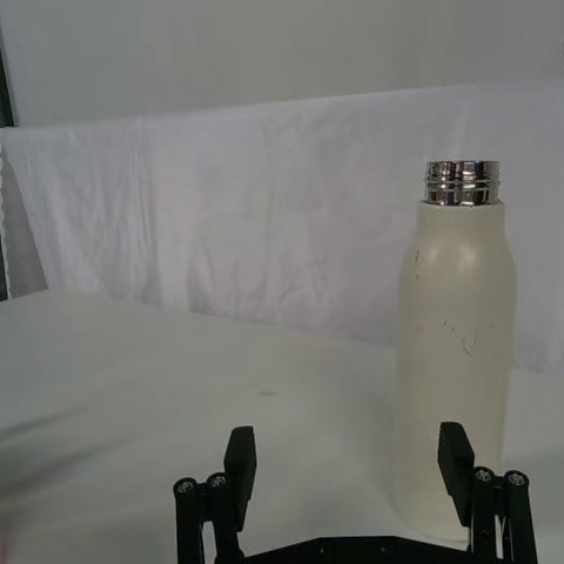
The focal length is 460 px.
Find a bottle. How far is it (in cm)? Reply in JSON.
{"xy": [457, 299], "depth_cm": 23.8}
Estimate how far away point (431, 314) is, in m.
0.24
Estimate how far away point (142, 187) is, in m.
0.80
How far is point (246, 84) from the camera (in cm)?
88.9
